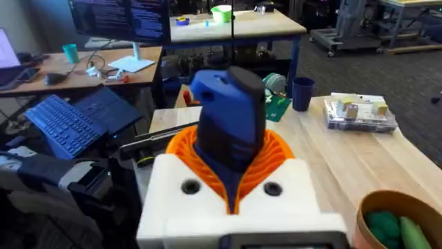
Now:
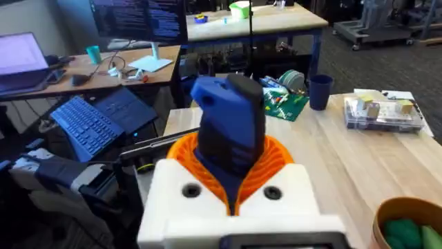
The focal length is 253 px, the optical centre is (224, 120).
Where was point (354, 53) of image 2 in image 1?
[329, 60]
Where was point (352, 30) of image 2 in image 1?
[327, 38]
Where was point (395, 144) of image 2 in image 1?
[372, 143]
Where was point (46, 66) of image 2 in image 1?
[18, 63]
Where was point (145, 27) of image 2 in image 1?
[126, 26]
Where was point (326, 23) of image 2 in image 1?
[304, 29]
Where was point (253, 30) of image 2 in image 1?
[235, 33]
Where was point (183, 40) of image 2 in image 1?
[166, 41]
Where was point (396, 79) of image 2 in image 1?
[367, 85]
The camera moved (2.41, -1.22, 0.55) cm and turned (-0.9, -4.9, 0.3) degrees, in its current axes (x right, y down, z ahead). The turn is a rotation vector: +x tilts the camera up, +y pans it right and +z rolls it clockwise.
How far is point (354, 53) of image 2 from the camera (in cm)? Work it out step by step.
In image 1: (329, 60)
Lens distortion: small
With the camera's turn undone = (329, 60) rotated by (0.9, 4.9, -0.3) degrees = (356, 53)
Parallax in x = 356 - 354 = 2 px, too small to triangulate
Depth ~ 340.8 cm
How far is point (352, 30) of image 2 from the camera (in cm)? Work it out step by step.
In image 1: (327, 38)
Lens distortion: small
With the camera's turn undone = (327, 38) rotated by (0.9, 4.9, -0.3) degrees = (353, 30)
Parallax in x = 353 - 352 = 1 px, too small to triangulate
Depth ~ 366.2 cm
